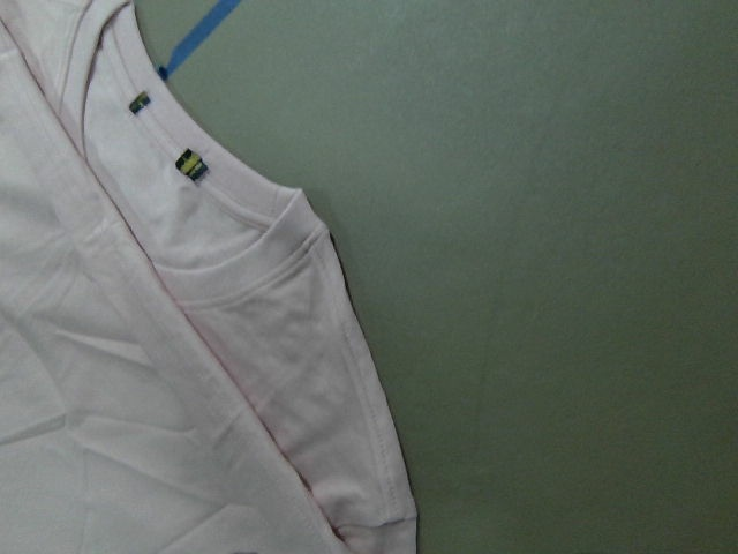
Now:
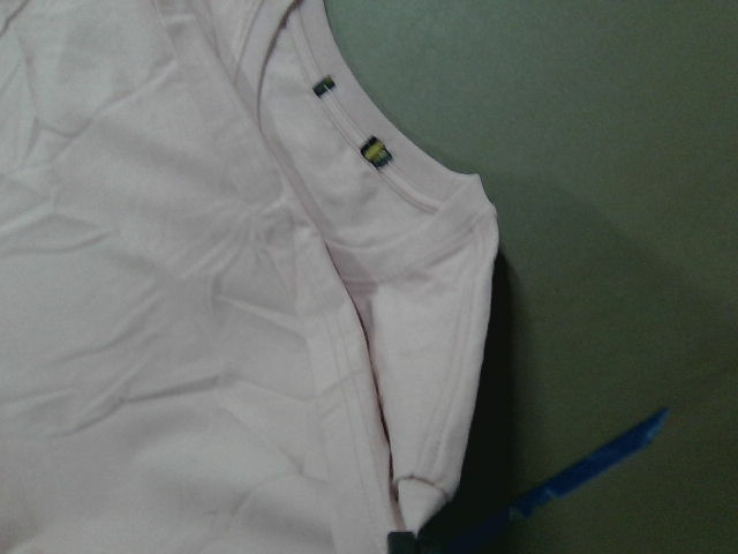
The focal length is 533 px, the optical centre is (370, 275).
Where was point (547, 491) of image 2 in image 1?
out of view
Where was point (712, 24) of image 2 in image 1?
out of view
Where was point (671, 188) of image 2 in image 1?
out of view
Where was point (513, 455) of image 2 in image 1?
out of view
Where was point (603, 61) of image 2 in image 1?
out of view
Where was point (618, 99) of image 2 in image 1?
out of view
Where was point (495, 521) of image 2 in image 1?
out of view
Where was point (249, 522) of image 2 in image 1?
out of view
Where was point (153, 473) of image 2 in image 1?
out of view
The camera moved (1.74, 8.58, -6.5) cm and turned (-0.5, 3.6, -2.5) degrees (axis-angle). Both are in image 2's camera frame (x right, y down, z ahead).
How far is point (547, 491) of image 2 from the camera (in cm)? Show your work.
Same point in image 1: out of view, so can't triangulate
Estimated depth ≈ 26.5 cm
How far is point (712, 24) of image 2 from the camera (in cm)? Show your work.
Same point in image 1: out of view, so can't triangulate
Estimated depth ≈ 25.7 cm
